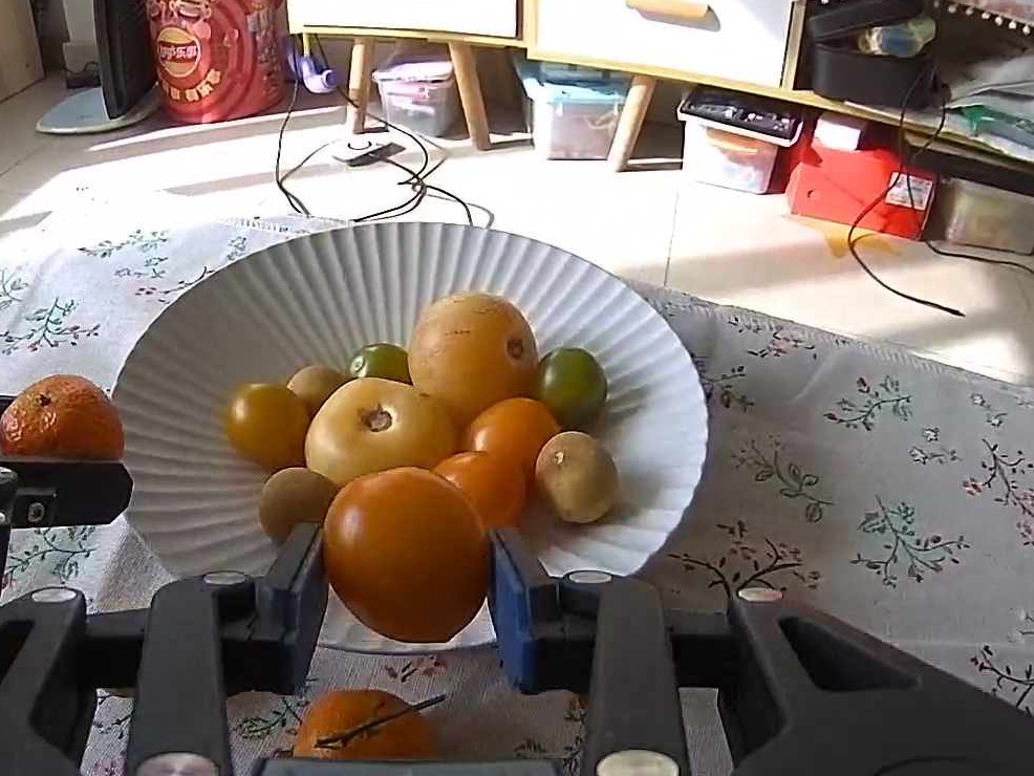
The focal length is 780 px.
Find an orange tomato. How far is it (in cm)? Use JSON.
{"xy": [514, 430], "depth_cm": 24.5}
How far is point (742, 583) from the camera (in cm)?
23.5
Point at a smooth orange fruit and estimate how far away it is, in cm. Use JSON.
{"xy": [59, 415], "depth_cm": 19.3}
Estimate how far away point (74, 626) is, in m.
0.082
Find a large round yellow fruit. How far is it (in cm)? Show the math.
Pixel: (473, 354)
Endpoints: (412, 381), (529, 325)
Apparent size = sqrt((529 - 412)**2 + (381 - 325)**2) = 130 px
Physical size ~ 4.6 cm
Distance = focal length * physical size / apparent size = 780 * 4.6 / 130 = 27.6 cm
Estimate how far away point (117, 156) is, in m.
1.289
